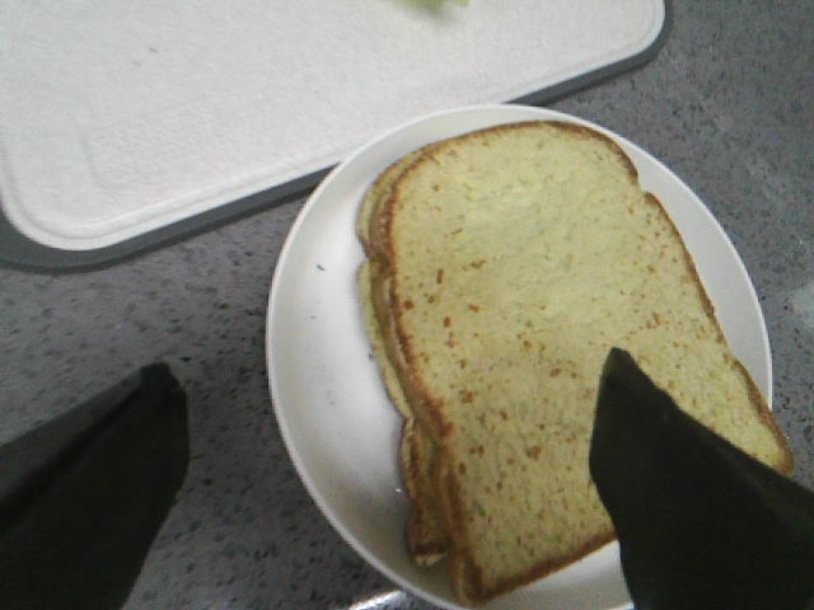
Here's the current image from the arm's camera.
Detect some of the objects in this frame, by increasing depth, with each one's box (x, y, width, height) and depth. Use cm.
- sandwich: [356, 121, 435, 484]; 19.9 cm
- white plate: [267, 105, 505, 505]; 20.8 cm
- white cutting board: [0, 0, 665, 250]; 23.0 cm

